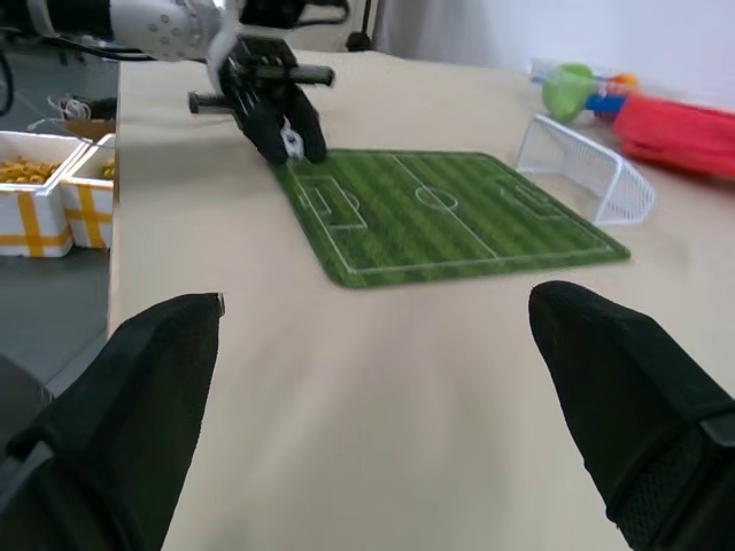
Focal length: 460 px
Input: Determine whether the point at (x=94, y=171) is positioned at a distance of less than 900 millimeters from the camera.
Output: no
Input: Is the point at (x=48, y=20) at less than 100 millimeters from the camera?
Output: no
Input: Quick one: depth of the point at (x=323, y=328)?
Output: 217 millimeters
